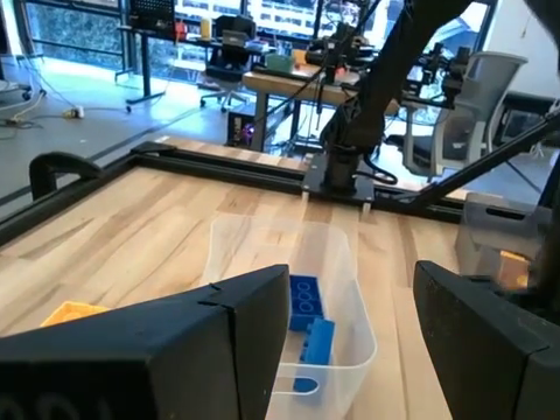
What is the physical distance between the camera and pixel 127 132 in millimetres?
3344

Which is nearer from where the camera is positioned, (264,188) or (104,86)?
(264,188)

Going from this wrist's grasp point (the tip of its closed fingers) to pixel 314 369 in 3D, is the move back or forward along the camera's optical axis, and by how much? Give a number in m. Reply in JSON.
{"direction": "forward", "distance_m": 0.136}

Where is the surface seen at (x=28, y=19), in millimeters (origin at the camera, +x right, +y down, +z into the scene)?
(-2683, -2047, 4320)

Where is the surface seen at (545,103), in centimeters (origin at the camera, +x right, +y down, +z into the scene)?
(270.1, -109.1, 358.7)

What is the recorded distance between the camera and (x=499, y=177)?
10.694 ft

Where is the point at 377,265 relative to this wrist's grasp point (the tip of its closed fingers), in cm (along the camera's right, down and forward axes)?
(11.1, 5.5, 39.2)

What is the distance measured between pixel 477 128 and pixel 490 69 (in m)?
0.33

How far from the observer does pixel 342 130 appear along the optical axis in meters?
0.61

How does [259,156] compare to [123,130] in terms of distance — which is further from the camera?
[123,130]

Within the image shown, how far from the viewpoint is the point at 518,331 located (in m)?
0.06

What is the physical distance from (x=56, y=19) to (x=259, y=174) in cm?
473.5

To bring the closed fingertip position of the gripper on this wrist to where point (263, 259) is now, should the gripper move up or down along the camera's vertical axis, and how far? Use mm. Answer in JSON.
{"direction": "down", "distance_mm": 43}

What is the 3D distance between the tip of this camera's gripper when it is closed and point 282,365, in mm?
154

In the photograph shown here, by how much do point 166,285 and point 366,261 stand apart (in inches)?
10.06

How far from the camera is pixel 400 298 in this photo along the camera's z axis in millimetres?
442

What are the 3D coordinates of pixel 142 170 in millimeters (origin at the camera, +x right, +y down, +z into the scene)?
(-239, -69, 690)

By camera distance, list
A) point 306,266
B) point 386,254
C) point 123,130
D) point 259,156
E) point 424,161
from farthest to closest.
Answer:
point 123,130
point 424,161
point 259,156
point 386,254
point 306,266

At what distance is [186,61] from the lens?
169.58 inches

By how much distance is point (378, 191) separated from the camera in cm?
68.5

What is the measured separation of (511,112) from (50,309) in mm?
4392

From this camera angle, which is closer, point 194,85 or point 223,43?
point 223,43

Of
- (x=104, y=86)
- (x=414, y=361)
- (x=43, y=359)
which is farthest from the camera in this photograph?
(x=104, y=86)

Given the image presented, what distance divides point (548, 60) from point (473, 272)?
4154 millimetres

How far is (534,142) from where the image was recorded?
56.5 cm

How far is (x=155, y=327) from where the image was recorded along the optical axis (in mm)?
51

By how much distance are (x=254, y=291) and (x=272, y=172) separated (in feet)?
2.13
